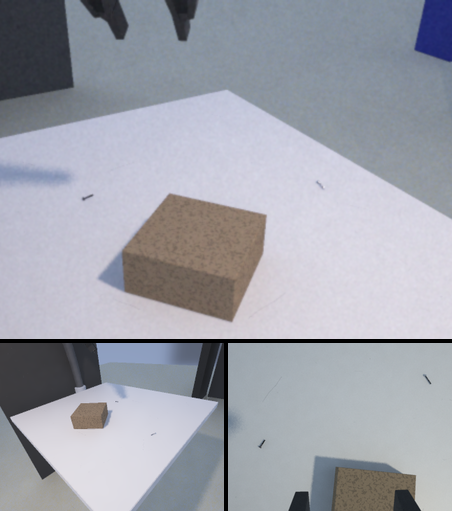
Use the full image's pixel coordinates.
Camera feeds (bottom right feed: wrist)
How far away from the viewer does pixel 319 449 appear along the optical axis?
1.498 feet

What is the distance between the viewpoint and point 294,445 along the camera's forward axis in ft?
1.487

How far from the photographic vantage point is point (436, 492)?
1.520ft

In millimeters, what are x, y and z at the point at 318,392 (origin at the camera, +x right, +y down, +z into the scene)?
(-45, -72, 475)

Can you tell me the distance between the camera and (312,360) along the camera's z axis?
0.485 metres

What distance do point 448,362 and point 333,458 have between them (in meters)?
0.325

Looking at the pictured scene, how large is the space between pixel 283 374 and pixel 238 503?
27.0 centimetres

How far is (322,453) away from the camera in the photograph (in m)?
0.456

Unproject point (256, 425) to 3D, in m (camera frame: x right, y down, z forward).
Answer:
(-0.166, -0.003, 0.453)

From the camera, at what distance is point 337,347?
49.5 centimetres

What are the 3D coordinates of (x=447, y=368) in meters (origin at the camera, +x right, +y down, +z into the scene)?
(0.232, -0.126, 0.508)

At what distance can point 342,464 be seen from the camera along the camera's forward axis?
456mm

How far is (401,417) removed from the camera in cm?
48.2

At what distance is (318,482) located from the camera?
44.6cm
